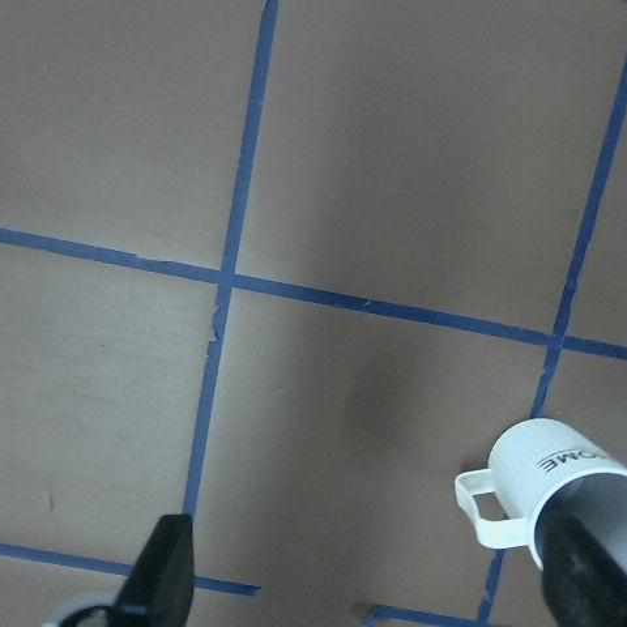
How far must I push the gripper forward so the fingertips line up with the cup?
Answer: 0.214 m
Tell me which way, left or right, the TCP should go for the cup.
Answer: Right
